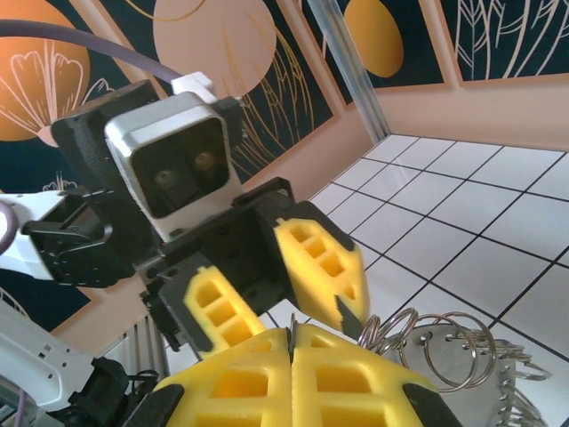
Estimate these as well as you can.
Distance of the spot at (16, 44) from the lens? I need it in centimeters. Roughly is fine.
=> 59 cm.
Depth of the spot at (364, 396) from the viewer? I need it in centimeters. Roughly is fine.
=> 6 cm.
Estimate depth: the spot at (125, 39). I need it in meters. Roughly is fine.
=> 0.66 m.
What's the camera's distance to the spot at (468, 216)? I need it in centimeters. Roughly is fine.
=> 53 cm.
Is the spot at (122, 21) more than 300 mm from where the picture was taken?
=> Yes.
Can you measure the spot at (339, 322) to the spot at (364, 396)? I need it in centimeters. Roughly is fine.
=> 10 cm.
